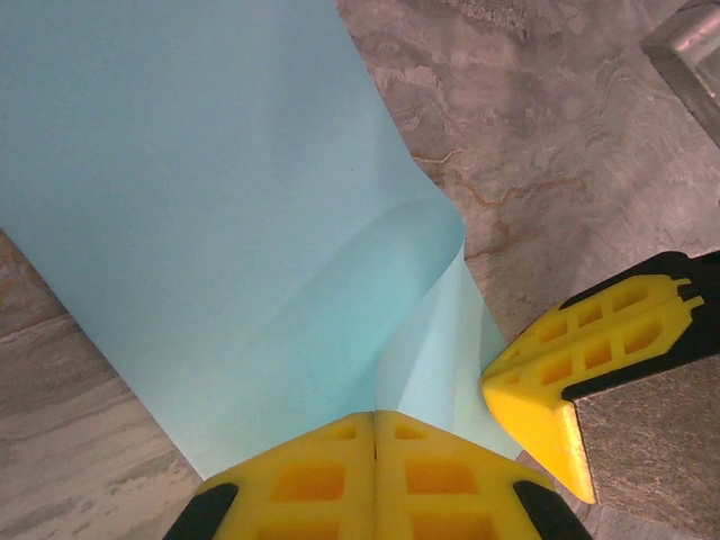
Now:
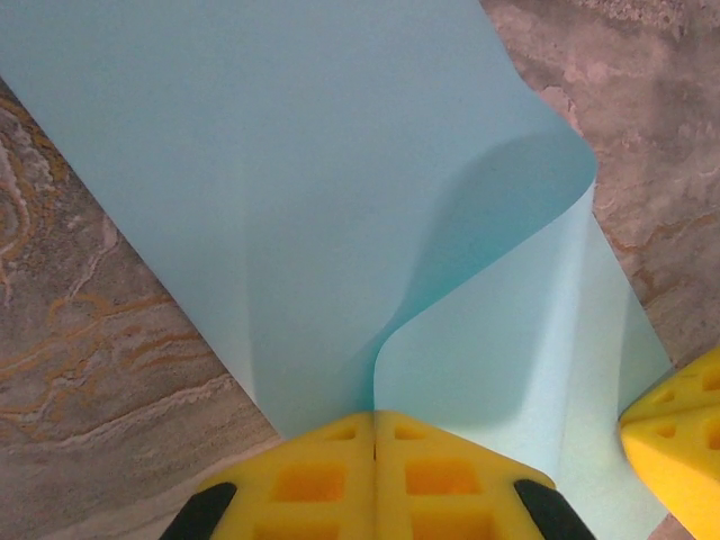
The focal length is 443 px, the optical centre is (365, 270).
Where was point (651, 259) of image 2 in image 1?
[507, 213]
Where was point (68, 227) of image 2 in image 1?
out of view
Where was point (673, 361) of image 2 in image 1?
[526, 298]
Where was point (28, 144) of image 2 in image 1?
out of view
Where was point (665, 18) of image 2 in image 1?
[512, 22]
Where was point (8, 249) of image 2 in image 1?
out of view
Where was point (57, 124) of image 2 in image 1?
out of view
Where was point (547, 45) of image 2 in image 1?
[417, 32]
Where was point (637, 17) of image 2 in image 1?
[490, 18]
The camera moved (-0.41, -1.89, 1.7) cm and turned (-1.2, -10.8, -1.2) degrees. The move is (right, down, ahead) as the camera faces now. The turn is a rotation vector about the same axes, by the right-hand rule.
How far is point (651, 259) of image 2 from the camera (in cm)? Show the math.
Match in image 1: (507, 213)
Lens distortion: small
Corrected for the turn = (507, 213) rotated by (1.2, 10.8, 1.2) degrees = (608, 202)
Disparity in y = 202 - 259 = -57 px
Pixels from centre = 202 - 270 = -68 px
Depth = (focal length * move down - pixels from centre * move ahead) / disparity = (443 * (-1.89) - (-68) * 1.7) / (-57) = (-837.27 - (-115.6)) / (-57) = -721.67 / (-57) = 12.7 cm
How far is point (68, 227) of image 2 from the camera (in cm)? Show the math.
Match in image 1: out of view, so can't triangulate
Depth ~ 7.8 cm
